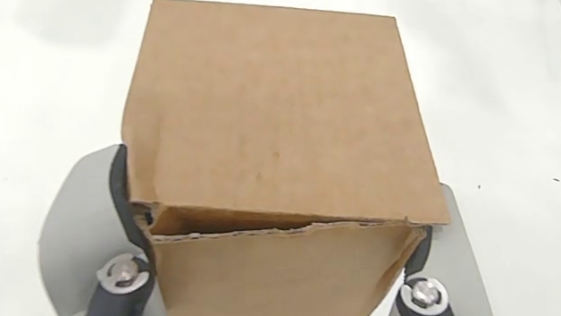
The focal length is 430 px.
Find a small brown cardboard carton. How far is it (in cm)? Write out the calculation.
Pixel: (286, 183)
Opposite edges: (128, 165), (430, 156)
Apparent span = sqrt((430 - 128)^2 + (165 - 156)^2) = 302 px
True span ≈ 7.7 cm
Distance = focal length * true span / apparent span = 430 * 7.7 / 302 = 11.0 cm
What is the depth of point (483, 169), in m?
0.249
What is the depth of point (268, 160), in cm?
10.7
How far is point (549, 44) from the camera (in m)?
0.308
